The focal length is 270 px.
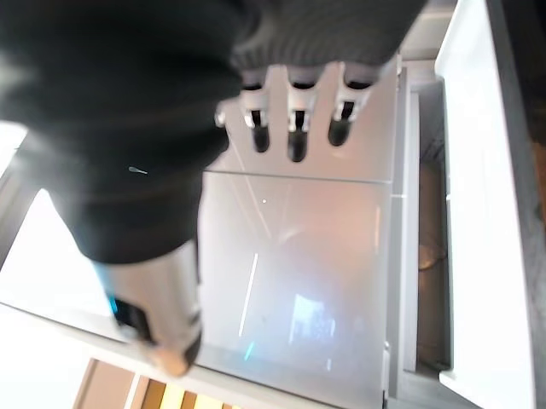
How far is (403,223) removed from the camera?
23.08 inches

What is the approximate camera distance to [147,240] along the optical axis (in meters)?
0.063

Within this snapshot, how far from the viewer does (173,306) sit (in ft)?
0.245

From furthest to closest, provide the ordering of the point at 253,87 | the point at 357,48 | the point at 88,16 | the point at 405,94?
the point at 405,94 → the point at 253,87 → the point at 357,48 → the point at 88,16

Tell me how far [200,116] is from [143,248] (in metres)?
0.034

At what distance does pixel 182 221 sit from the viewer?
67mm

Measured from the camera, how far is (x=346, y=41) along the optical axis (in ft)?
0.259

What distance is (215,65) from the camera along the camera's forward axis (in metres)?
0.062

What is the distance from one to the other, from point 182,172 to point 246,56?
4.4cm

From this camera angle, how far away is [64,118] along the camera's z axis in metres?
0.049

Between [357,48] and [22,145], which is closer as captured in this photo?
[22,145]

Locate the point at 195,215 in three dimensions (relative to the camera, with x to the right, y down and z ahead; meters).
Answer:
(-0.018, -0.001, 0.073)

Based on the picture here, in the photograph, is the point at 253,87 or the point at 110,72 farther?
the point at 253,87

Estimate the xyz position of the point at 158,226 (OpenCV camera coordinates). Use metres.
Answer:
(-0.024, 0.002, 0.063)

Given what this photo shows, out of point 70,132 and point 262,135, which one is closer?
point 70,132

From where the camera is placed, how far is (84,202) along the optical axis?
0.057 meters

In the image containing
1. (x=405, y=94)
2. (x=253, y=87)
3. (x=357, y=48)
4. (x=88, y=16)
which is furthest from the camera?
(x=405, y=94)

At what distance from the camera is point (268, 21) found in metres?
0.068

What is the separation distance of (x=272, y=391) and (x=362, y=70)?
55.4cm

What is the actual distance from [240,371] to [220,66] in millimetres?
570

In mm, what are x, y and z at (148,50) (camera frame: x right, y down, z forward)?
(-21, -31, 50)

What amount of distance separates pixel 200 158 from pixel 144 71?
2.0 cm

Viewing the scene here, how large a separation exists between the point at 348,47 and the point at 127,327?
0.103 meters
